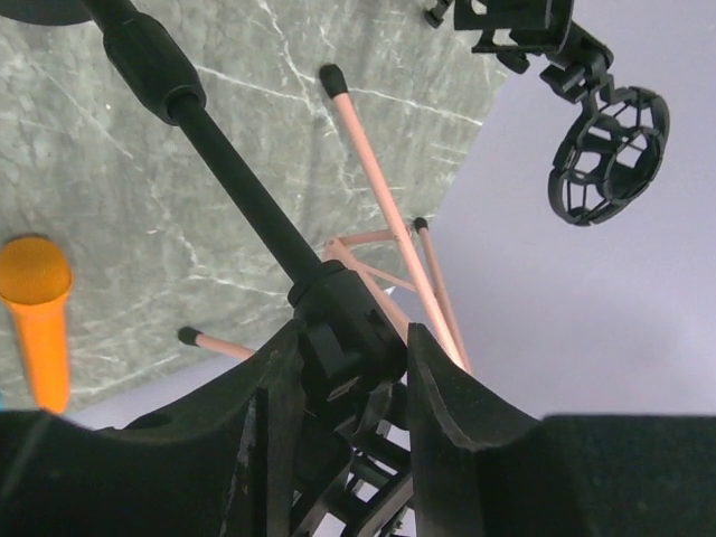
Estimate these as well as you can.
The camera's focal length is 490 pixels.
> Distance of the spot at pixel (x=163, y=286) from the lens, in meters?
0.497
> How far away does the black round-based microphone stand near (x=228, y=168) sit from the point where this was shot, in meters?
0.167
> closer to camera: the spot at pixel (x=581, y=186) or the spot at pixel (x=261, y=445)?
spot at pixel (x=261, y=445)
